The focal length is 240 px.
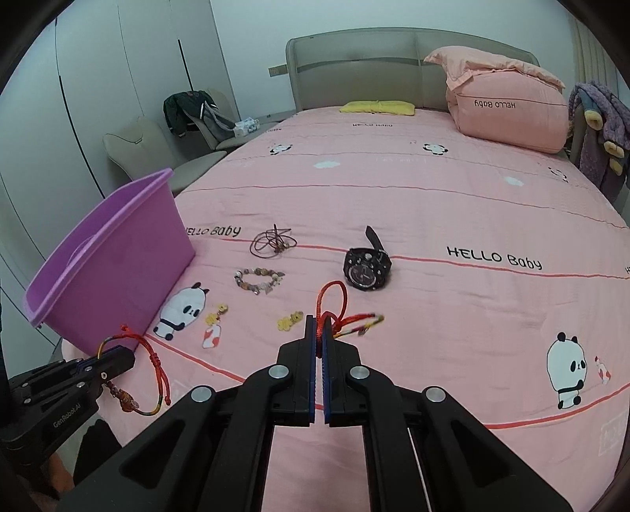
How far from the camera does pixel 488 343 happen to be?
229mm

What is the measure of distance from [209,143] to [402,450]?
5.706 feet

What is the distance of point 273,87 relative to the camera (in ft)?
5.320

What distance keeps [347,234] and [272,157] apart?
567mm

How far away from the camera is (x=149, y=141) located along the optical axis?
3.336 ft

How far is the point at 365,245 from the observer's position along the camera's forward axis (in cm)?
39.5

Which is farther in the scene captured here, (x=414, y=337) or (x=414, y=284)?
(x=414, y=284)

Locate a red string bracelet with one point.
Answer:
[334, 311]

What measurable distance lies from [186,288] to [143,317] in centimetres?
9.7

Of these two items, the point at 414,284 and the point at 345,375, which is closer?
the point at 345,375

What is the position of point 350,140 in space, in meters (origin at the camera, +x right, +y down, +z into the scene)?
(0.133, -0.500, 0.842)

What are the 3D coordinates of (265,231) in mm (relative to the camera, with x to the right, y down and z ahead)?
(-101, -74, 465)

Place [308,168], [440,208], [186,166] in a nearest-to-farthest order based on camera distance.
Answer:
[440,208] → [308,168] → [186,166]

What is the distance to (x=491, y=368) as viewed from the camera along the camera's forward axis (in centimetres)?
20.6

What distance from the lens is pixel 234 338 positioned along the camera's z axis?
30.0 cm

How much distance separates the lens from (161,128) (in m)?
1.110

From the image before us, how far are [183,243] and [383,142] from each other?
0.746m

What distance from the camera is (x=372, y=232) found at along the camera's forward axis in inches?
15.77
